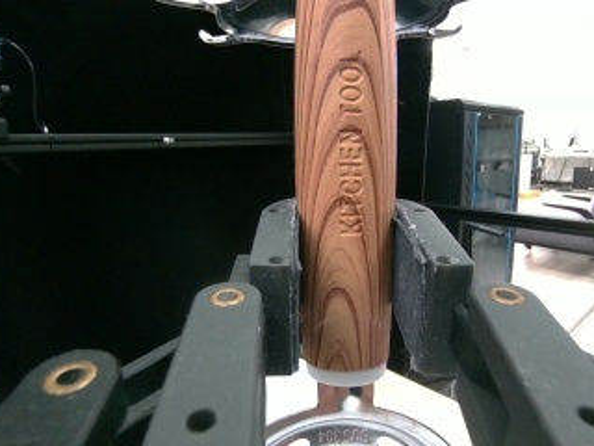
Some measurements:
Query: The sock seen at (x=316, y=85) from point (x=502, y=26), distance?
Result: No sock in view, so I can't say.
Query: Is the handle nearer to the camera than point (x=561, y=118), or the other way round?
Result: the handle
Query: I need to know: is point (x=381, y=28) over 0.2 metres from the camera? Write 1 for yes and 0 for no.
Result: 0
